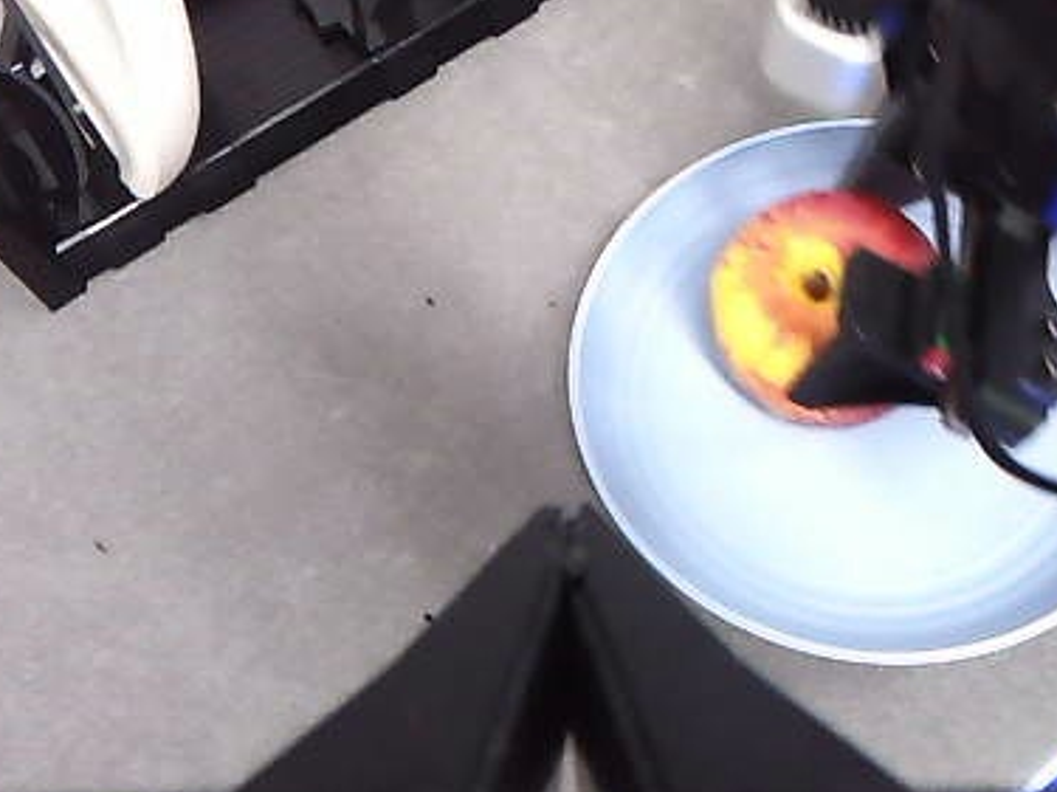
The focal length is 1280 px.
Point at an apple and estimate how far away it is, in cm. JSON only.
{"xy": [779, 274], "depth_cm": 42.4}
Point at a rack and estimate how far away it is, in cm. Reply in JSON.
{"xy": [297, 46], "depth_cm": 55.4}
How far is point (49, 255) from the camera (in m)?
0.492
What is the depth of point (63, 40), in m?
0.492
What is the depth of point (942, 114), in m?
0.322
